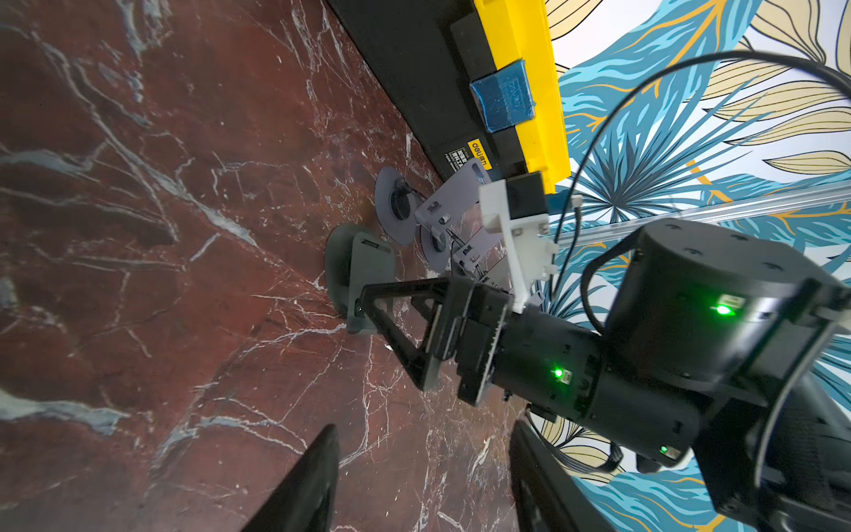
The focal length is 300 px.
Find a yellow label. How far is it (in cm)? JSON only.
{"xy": [474, 145], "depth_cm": 40.0}
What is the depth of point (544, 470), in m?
0.07
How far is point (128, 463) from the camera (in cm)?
13.3
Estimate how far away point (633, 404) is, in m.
0.16
